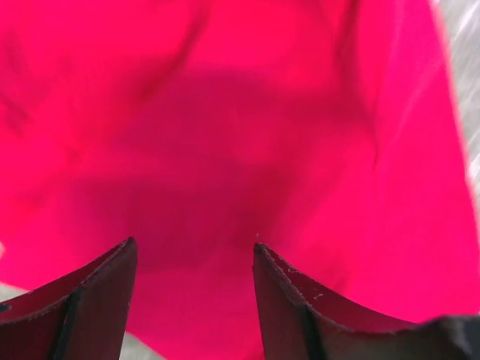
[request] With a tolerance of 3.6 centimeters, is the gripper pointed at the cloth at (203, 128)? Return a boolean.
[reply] true
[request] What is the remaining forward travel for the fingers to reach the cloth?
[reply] about 5.6 centimeters
